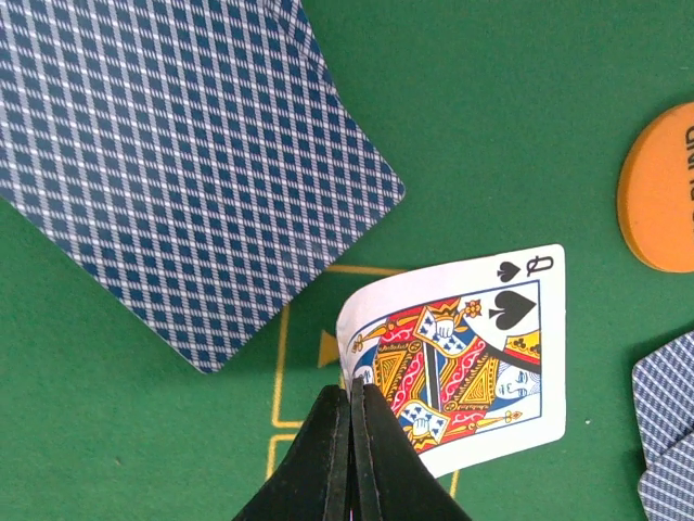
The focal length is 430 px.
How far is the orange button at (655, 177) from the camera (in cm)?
12.0
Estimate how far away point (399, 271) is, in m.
0.11
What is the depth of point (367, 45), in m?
0.10
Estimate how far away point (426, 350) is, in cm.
11.1
